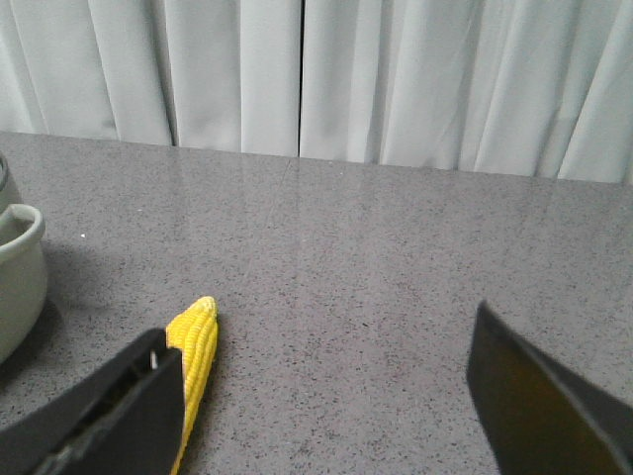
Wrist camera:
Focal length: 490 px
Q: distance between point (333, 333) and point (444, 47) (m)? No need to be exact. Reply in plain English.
Estimated: 0.42 metres.

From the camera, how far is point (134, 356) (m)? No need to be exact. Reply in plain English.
It's about 0.10 metres away.

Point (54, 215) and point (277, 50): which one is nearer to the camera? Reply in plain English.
Point (54, 215).

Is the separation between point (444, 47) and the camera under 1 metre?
yes

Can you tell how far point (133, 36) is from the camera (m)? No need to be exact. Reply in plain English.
0.68 metres.

